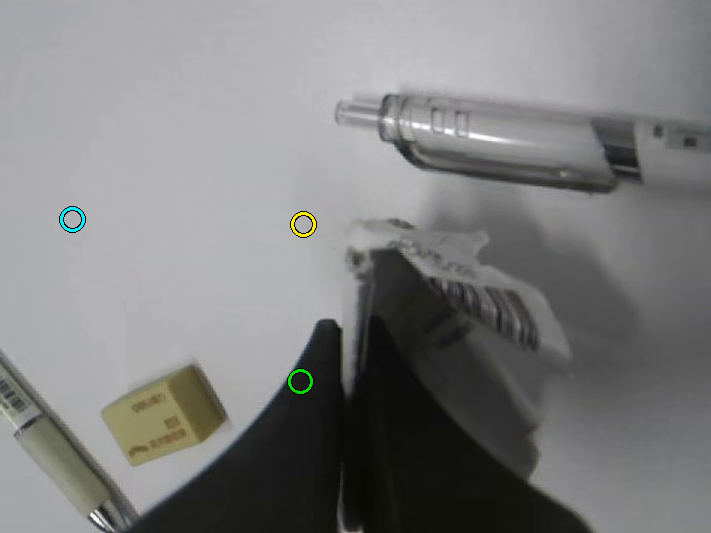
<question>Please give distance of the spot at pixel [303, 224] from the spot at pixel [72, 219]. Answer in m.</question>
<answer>0.078 m</answer>
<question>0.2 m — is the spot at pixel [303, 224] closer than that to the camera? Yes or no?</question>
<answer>yes</answer>
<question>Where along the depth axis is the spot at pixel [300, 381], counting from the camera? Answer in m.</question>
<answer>0.091 m</answer>
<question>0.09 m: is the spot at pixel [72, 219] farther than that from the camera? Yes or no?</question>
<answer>yes</answer>
